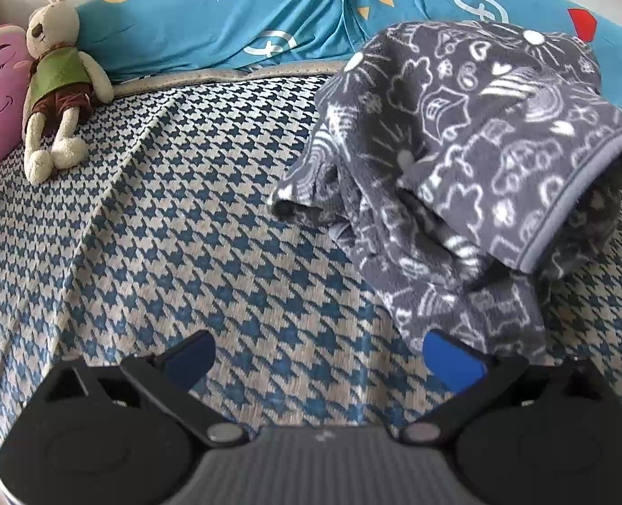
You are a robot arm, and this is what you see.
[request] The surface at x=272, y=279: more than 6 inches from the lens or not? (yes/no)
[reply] yes
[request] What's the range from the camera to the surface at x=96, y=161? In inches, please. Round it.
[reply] about 13 inches
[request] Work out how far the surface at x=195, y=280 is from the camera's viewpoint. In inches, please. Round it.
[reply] about 9 inches
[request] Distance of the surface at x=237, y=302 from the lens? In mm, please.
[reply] about 228 millimetres
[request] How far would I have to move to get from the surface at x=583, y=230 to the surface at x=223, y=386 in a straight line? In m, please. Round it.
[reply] about 0.25 metres
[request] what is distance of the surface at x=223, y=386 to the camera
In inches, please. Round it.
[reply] about 8 inches
